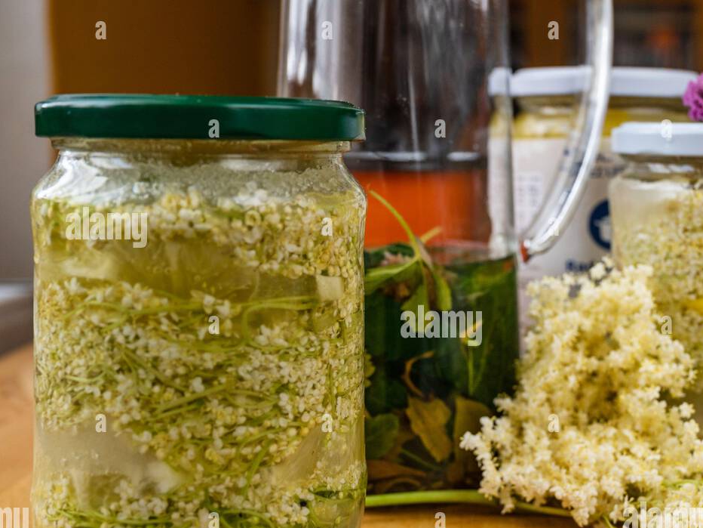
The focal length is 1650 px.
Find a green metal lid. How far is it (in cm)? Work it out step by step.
Location: (200, 118)
Edges: (35, 115), (362, 121)
Span in the image = √((362 - 35)² + (121 - 115)²) = 327 px
Real span ≈ 8.6 cm
Depth = focal length × real span / span in the image = 1650 × 8.6 / 327 = 43.4 cm
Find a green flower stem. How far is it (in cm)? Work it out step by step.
Location: (455, 499)
Edges: (369, 495), (569, 513)
Span in the image = √((569 - 369)² + (513 - 495)²) = 201 px
Real span ≈ 6.8 cm
Depth = focal length × real span / span in the image = 1650 × 6.8 / 201 = 55.8 cm
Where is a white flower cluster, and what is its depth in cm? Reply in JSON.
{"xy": [626, 432], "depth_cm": 53.5}
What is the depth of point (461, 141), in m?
0.562
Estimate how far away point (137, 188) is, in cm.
44.4
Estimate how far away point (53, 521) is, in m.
0.461
